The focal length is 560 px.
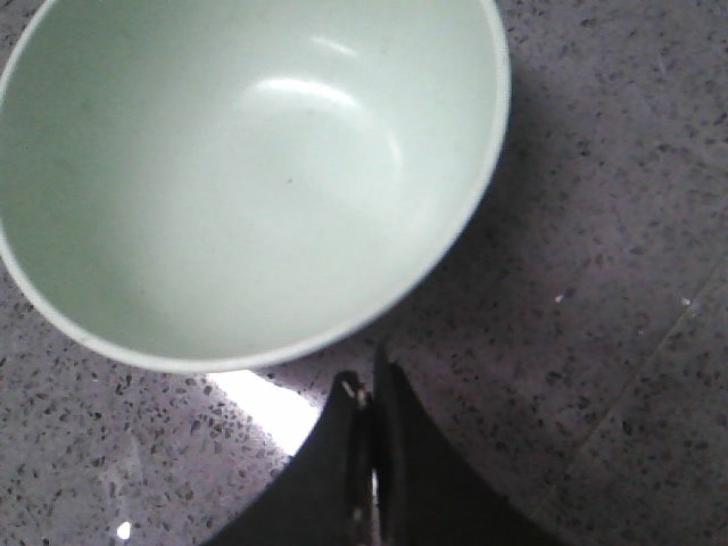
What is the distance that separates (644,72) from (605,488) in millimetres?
120

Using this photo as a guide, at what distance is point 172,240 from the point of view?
173mm

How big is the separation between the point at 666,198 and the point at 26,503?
208 mm

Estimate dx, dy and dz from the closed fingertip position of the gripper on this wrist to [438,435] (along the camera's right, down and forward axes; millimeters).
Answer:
(10, -5, -31)

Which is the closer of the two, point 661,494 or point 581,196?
point 661,494

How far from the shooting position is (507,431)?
14.9cm

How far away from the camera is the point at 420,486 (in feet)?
0.239

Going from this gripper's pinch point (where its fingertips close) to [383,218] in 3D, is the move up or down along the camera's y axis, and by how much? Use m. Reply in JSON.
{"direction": "up", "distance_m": 0.045}

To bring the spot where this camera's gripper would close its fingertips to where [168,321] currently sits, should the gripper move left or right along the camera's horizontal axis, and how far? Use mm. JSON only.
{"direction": "left", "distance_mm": 54}

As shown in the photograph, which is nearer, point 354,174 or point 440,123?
point 440,123

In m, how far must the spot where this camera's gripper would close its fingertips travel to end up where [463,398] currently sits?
0.044

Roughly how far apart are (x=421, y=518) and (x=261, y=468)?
0.341ft

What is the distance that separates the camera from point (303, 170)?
18.0 cm

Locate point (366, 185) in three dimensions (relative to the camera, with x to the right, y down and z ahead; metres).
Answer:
(0.000, -0.023, 0.173)

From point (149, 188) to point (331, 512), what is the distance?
0.446ft

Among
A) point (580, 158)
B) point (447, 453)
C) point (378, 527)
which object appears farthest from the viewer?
point (580, 158)

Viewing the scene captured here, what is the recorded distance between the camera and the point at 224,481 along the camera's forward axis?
159 mm

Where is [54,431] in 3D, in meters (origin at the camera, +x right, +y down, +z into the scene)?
(-0.097, 0.053, 0.174)

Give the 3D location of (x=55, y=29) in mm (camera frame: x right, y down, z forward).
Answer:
(-86, -63, 153)

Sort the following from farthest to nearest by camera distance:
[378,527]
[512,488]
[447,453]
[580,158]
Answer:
[580,158] → [512,488] → [378,527] → [447,453]

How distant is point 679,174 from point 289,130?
118 millimetres

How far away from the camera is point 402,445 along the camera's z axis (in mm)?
83

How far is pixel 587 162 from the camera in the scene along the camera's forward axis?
165 mm

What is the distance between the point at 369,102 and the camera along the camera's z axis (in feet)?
0.582

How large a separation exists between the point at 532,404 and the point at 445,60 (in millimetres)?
94

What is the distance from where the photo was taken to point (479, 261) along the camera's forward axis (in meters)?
0.163

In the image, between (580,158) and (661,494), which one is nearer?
(661,494)
